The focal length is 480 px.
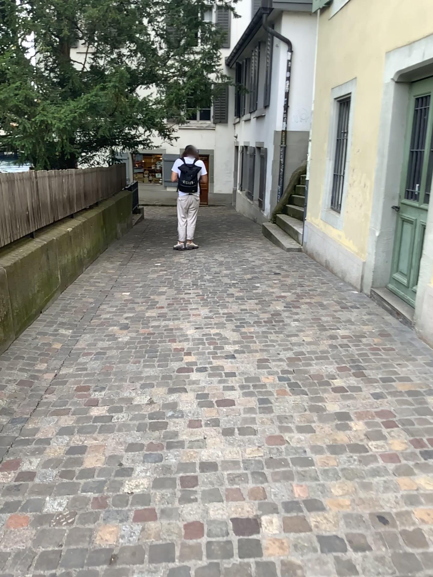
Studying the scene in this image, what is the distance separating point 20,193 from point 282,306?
269 centimetres

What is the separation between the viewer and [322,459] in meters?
2.26

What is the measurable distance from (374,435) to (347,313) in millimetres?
2067

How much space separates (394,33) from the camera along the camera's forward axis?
4.29 metres

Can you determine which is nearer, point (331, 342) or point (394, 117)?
point (331, 342)

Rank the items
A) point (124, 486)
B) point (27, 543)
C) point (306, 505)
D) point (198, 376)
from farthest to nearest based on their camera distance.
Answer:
point (198, 376)
point (124, 486)
point (306, 505)
point (27, 543)

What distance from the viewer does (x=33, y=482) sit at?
2168 millimetres

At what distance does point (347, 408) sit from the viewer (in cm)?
274

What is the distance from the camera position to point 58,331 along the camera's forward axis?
416 centimetres

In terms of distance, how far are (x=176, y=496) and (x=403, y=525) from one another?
3.01 feet

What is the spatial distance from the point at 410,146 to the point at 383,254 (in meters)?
1.05

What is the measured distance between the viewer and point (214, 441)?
2.44m

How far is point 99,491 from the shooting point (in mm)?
2094

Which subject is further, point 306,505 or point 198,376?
point 198,376

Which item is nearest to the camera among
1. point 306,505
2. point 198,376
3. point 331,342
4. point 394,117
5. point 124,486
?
point 306,505

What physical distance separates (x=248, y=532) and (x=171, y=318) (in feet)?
9.32

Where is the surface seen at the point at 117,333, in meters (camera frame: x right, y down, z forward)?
(-0.85, 0.44, 4.13)

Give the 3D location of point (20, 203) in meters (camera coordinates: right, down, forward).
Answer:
(-1.80, -0.73, 4.42)

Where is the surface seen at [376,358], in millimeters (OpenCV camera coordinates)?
(1151, 545, 3422)

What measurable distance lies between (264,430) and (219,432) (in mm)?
239

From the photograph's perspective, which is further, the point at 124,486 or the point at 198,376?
the point at 198,376

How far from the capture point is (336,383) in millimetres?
3051

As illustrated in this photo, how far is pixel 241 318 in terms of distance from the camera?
4.45 m
